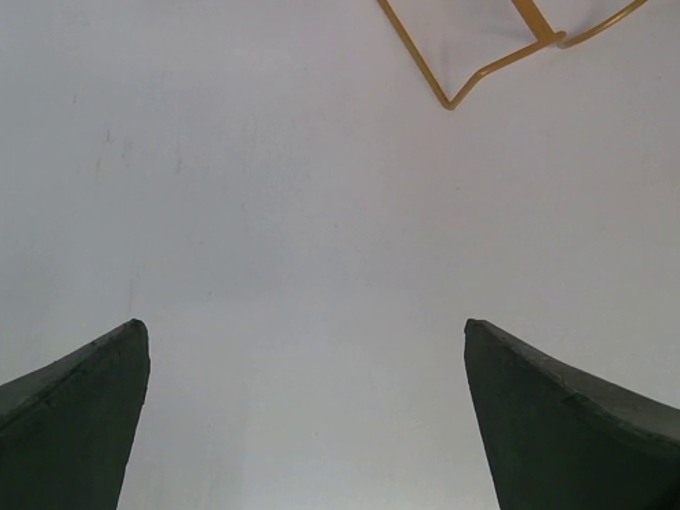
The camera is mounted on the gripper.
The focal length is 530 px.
Q1. I'm trying to figure out if pixel (610, 301) or pixel (103, 260) is closer to the camera. Which?
A1. Closer: pixel (103, 260)

Q2. Pixel (103, 260) from pixel (653, 167), distance? Measure in m.
A2. approx 0.376 meters

Q3. Work out how far pixel (262, 78) is from pixel (230, 328). Measure in m.
A3. About 0.166 meters apart.

